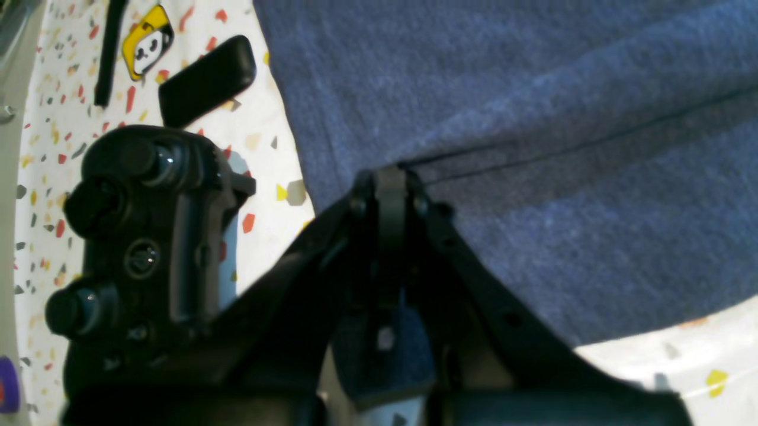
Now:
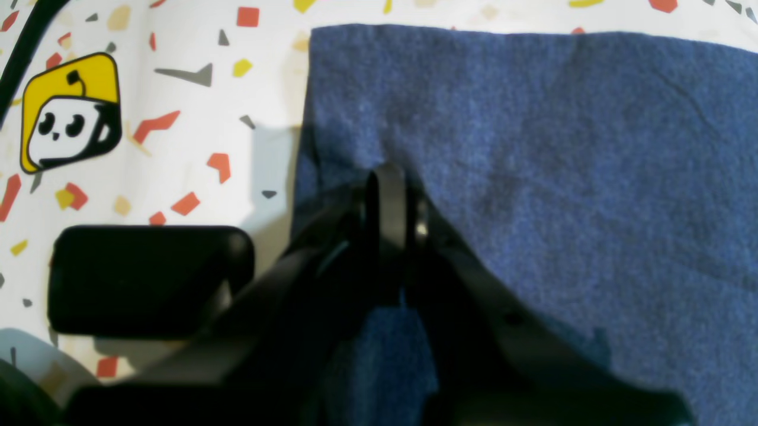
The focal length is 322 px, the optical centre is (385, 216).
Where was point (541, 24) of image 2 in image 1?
out of view
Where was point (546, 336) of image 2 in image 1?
on the gripper
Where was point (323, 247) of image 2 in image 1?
on the gripper
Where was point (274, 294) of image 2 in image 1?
on the gripper
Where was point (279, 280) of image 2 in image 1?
on the gripper
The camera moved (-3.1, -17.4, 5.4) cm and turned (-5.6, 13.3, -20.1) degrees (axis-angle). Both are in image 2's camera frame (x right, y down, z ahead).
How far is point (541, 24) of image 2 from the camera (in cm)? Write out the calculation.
Same point in image 1: out of view, so can't triangulate
Estimated depth: about 16.5 cm
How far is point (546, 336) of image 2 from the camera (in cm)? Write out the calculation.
Same point in image 1: it moves with the camera, so can't triangulate
Estimated depth: about 6.0 cm
